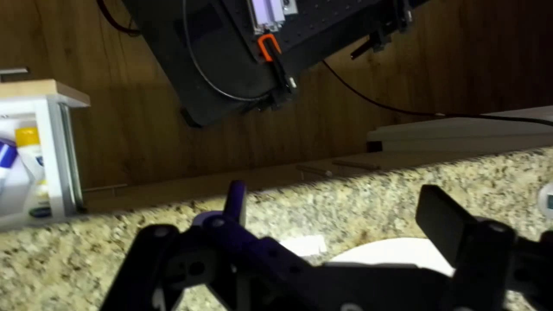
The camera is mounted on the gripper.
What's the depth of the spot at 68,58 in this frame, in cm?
Roughly 115.6 cm from the viewpoint.
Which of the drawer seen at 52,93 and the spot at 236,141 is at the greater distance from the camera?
It's the spot at 236,141.
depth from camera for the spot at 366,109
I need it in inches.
55.3 in.
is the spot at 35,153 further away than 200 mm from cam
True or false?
true
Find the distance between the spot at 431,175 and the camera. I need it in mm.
It's roughly 474 mm from the lens.
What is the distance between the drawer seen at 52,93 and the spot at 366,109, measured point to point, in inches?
About 47.7 in.
